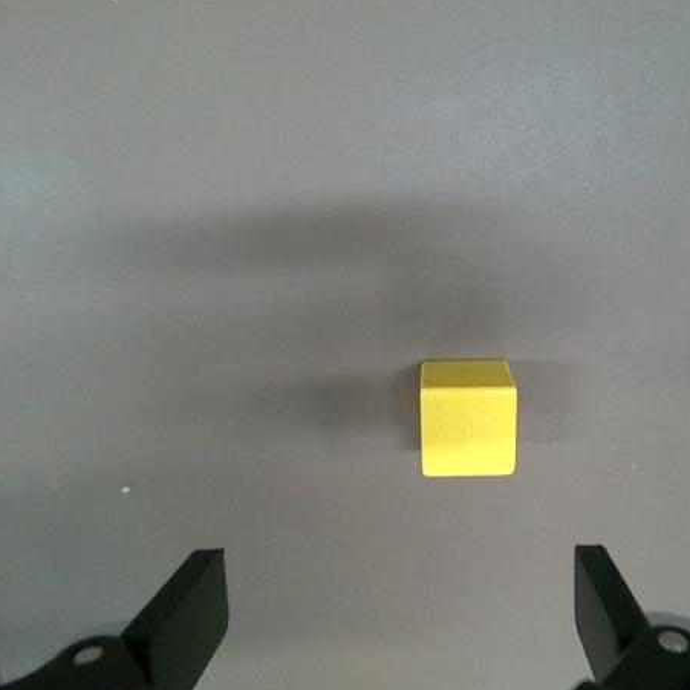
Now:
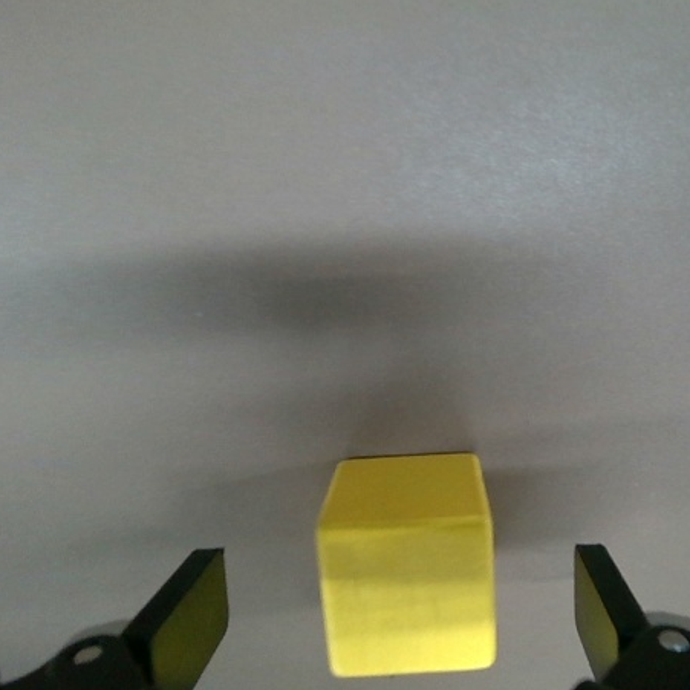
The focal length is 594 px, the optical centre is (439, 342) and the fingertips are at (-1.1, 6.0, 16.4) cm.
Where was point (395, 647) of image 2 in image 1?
[459, 459]
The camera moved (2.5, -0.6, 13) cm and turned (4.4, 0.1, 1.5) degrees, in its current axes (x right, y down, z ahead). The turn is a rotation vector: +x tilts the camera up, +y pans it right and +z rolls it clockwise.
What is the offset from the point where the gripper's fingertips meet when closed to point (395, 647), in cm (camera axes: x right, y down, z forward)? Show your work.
In image 1: (459, 459)
Lens distortion: small
Without the rotation = (459, 459) rotated by (-4.4, -0.1, -1.5) degrees = (462, 507)
Parallax in y = 507 - 647 = -140 px
Pixels from centre = 507 - 342 = 165 px
Depth = (focal length * move down - pixels from centre * move ahead) / parallax = (594 * (-0.6) - 165 * 13) / (-140) = (-356.4 - 2145) / (-140) = -2501.4 / (-140) = 17.9 cm
Right of the camera = (x - centre x) * depth / focal length = (395 - 439) * 17.9 / 594 = -1.3 cm
Down from the camera = (y - centre y) * depth / focal length = (647 - 342) * 17.9 / 594 = 9.2 cm
From the fingertips = (right, down, depth) - fingertips = (-1.3, 9.2, 17.9) - (-1.1, 6.0, 16.4) = (-0.2, 3.2, 1.5) cm
If I closed now, would that point be between the fingertips? no
